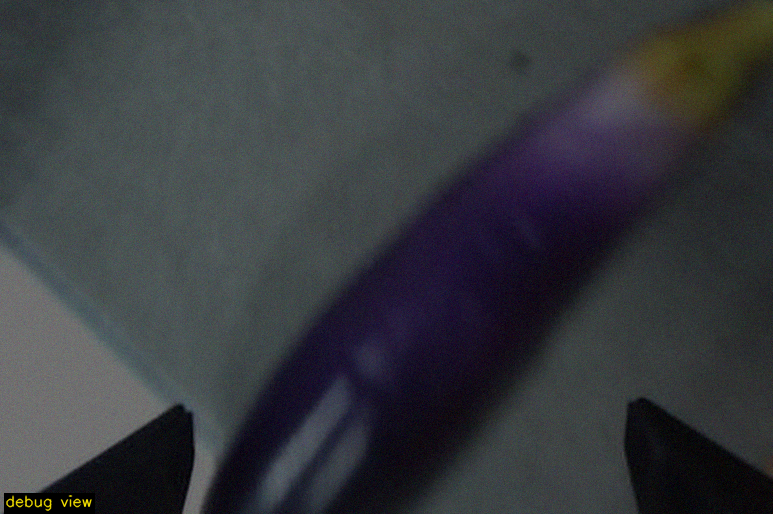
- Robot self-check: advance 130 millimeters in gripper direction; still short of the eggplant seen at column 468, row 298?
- Nope.
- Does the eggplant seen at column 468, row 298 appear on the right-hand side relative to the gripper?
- Yep.
